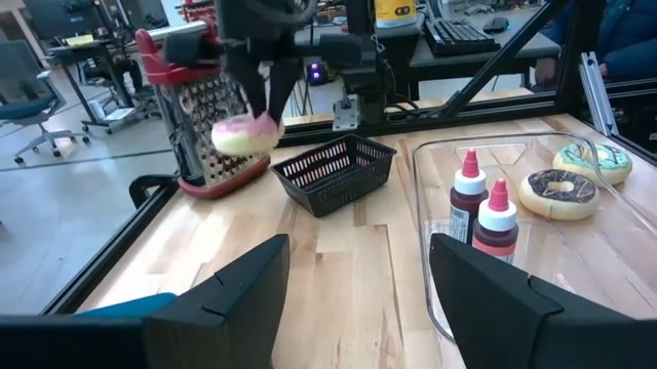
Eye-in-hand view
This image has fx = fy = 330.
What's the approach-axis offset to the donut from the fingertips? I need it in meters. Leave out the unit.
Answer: 0.218
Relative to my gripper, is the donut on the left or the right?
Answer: left
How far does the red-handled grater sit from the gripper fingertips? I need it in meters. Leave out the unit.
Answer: 0.448
